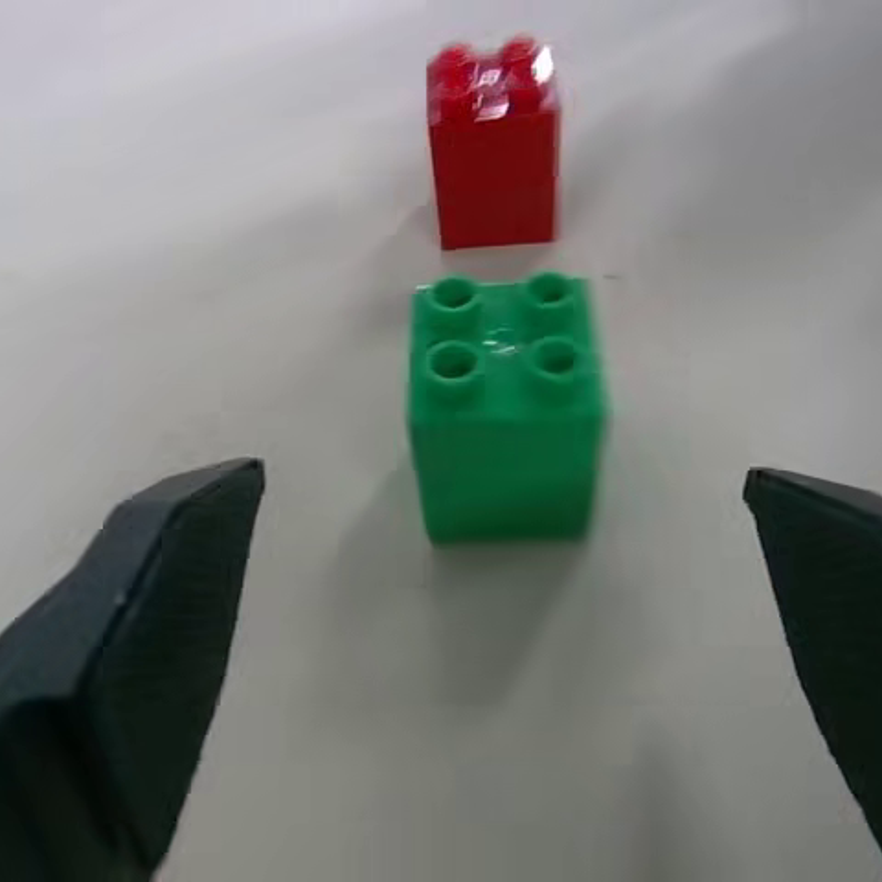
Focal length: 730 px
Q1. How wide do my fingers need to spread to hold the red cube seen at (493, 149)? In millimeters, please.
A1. 33 mm

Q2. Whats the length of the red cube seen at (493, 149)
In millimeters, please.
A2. 51 mm

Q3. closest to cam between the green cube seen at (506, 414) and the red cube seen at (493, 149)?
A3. the green cube

